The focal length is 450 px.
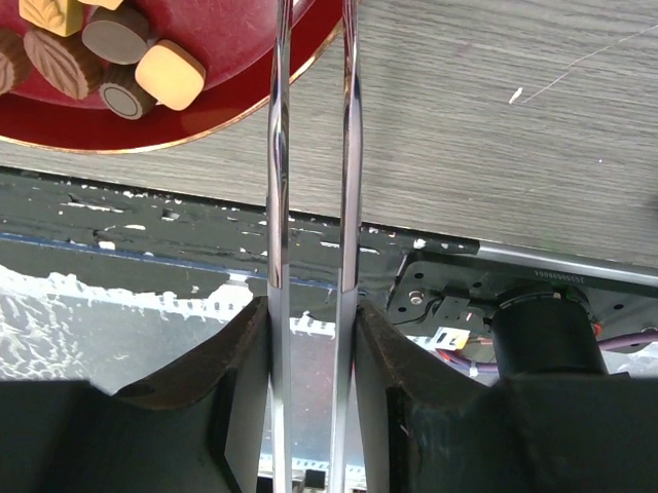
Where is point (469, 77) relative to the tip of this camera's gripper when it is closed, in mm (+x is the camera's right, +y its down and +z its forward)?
(70, -97, 56)

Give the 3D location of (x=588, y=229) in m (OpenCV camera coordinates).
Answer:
(0.156, -0.010, 0.269)

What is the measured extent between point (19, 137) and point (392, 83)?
18.4cm

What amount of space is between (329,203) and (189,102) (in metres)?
0.099

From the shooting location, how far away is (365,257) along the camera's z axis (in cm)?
30.2

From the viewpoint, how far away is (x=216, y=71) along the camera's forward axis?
20.7cm

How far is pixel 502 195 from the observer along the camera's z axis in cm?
25.5

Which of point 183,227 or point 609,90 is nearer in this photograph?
point 609,90

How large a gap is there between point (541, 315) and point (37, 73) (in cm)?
31.2

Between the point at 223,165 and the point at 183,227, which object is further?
the point at 183,227

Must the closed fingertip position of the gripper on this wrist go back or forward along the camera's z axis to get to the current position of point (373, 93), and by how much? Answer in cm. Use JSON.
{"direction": "forward", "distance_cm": 6.6}

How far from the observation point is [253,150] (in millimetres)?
244

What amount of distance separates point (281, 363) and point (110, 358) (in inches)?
14.85

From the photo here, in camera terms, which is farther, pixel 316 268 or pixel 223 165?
pixel 316 268

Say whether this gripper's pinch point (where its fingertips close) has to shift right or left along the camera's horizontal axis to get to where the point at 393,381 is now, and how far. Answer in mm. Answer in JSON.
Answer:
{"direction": "right", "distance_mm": 17}

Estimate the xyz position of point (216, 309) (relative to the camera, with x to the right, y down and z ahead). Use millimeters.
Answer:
(-91, 51, 357)

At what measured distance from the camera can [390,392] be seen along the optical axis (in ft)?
0.229

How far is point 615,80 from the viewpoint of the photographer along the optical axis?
20.1 cm

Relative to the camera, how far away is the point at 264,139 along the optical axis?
0.237 m

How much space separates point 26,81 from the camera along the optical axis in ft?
0.707

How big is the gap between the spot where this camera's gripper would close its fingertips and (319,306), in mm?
195

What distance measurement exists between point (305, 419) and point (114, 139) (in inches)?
15.76

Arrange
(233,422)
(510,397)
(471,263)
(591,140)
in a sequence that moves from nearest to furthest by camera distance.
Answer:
1. (510,397)
2. (233,422)
3. (591,140)
4. (471,263)

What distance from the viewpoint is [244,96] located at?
7.84 inches

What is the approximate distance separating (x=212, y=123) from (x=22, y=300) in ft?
0.924

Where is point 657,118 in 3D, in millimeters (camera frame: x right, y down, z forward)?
(156, -61, 213)

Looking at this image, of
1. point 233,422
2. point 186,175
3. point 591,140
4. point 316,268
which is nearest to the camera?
point 233,422
